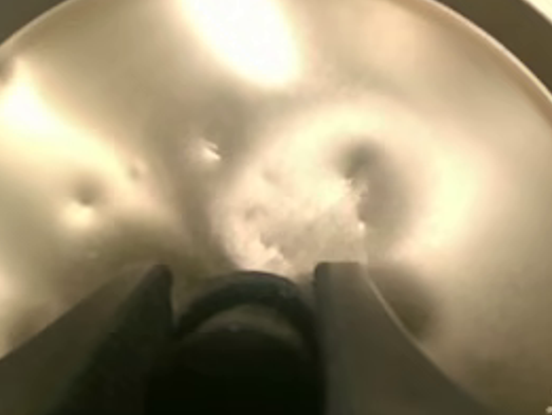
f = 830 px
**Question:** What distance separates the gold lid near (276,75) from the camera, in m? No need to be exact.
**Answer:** 0.15m

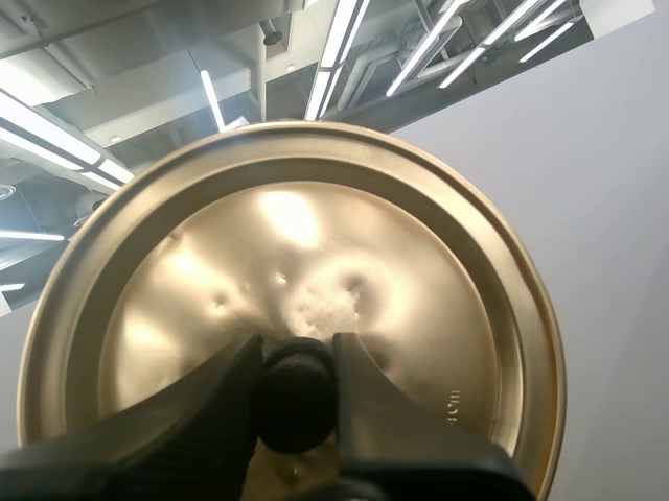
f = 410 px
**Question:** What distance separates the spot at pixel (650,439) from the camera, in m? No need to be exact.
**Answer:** 0.54m

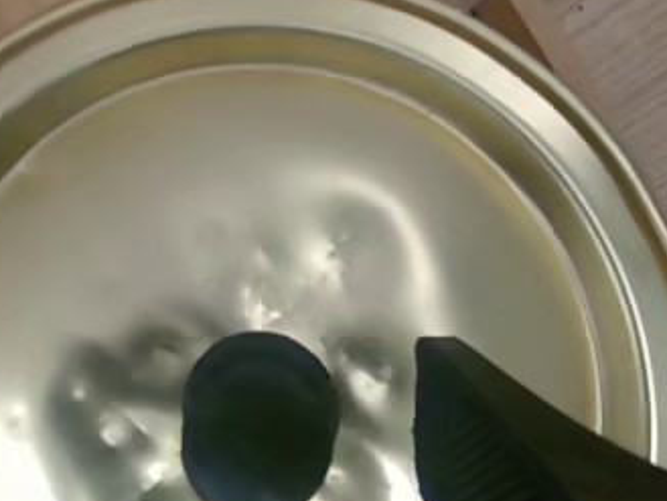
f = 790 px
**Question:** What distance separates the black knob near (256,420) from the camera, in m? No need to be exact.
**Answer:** 0.13m

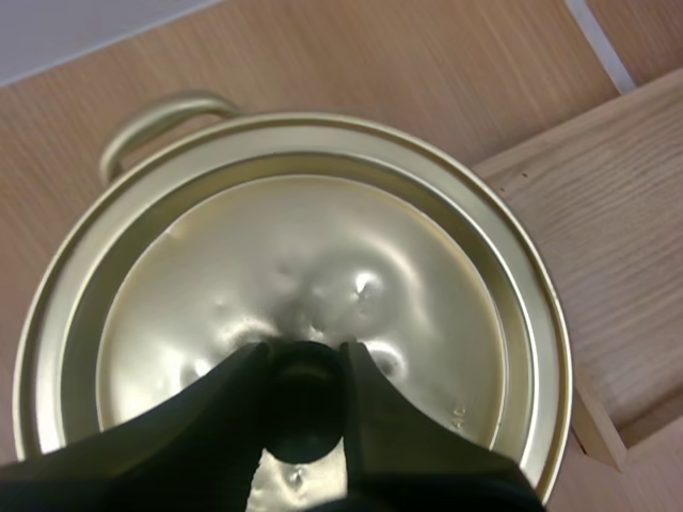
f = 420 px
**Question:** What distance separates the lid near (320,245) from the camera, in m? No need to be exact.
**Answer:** 0.15m

